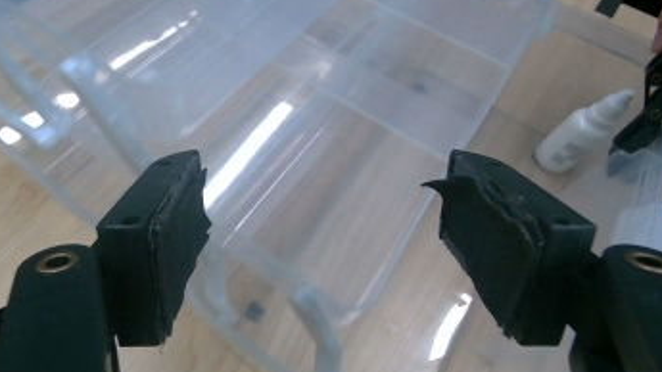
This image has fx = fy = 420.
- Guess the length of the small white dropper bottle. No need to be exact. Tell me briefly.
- Along its longest axis, the small white dropper bottle measures 9 cm.
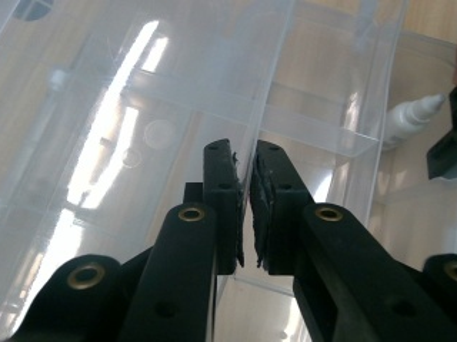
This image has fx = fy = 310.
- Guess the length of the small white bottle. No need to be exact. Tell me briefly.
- Along its longest axis, the small white bottle measures 6 cm.
